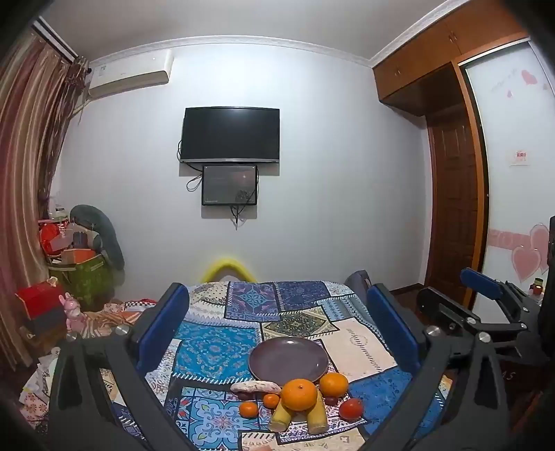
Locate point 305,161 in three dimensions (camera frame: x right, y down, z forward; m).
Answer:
(0.213, -0.497, 1.644)

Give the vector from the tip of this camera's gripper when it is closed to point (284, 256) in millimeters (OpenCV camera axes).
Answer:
(50, 221, 1545)

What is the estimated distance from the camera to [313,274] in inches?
68.61

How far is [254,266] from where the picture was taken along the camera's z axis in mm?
1631

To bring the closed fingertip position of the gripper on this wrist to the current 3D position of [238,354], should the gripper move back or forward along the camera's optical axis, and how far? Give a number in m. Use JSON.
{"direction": "forward", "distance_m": 0.350}

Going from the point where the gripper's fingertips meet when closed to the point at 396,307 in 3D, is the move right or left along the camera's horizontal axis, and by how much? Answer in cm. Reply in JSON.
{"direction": "right", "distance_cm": 5.8}

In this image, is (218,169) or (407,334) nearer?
(407,334)

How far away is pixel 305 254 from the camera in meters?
1.712

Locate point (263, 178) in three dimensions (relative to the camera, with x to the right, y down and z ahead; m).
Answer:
(-0.115, -0.345, 1.588)

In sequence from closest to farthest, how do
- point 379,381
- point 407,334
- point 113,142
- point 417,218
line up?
point 407,334 → point 379,381 → point 113,142 → point 417,218

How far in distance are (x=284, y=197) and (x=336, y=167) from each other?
0.525 m

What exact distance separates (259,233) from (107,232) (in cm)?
120.9

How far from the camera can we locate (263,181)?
5.219 feet

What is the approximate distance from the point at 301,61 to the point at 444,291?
268.2 centimetres

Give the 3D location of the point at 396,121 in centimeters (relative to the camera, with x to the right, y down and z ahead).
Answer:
(123.8, -107.2, 181.3)

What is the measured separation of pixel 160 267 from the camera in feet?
4.809

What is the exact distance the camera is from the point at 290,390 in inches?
11.54

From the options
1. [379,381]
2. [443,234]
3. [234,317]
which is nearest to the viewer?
[379,381]

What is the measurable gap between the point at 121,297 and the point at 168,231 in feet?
2.567

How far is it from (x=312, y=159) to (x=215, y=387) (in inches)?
63.80

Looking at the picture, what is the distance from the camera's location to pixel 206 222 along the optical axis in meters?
1.527

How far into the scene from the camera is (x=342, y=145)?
5.582 ft

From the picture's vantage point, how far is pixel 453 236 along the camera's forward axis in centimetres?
160.1

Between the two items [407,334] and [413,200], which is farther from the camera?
[413,200]

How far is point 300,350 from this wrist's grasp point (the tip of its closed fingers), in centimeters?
48.3

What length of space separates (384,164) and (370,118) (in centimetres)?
47.8
